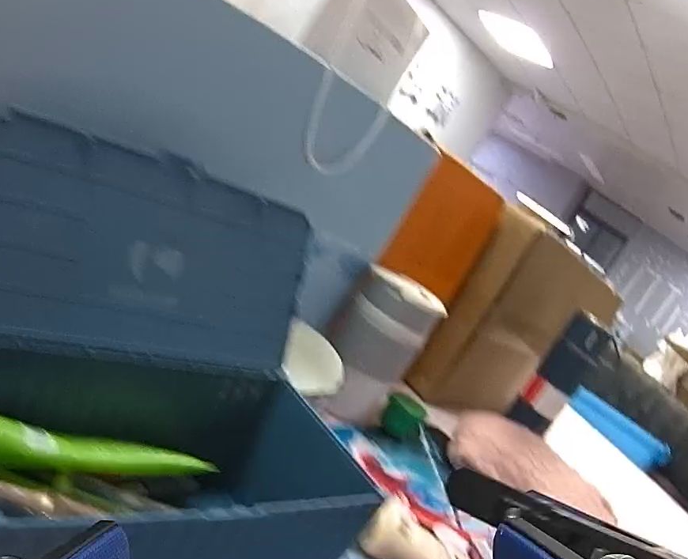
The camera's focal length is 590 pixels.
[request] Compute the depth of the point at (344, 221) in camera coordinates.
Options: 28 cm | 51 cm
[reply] 51 cm
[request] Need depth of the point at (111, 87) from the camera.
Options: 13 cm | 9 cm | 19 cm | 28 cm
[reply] 28 cm
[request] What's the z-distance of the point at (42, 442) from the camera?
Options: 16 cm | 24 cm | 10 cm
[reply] 24 cm
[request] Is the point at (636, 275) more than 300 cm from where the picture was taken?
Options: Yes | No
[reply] Yes
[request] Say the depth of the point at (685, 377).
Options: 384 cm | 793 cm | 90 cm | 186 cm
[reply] 186 cm
